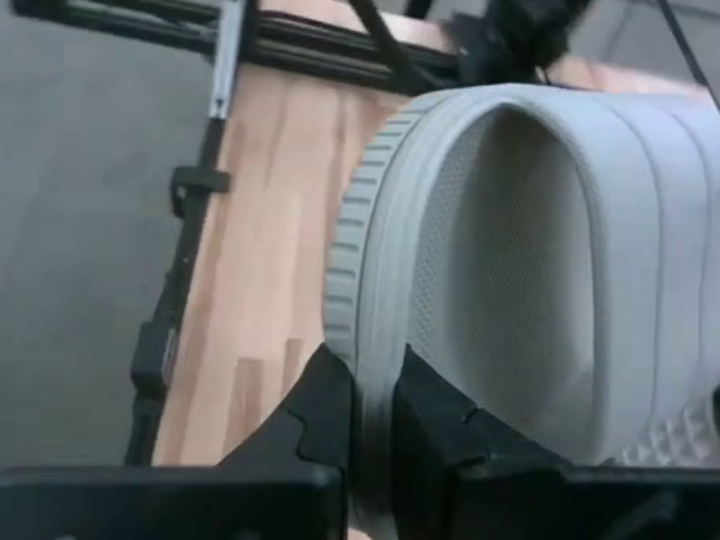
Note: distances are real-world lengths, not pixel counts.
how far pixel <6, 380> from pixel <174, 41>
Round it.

The distance is about 0.98m.

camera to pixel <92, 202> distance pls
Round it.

1.46m.

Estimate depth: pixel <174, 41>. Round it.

Around 0.64m.

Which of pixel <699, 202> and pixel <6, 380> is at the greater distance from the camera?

Pixel <6, 380>, I'd say.

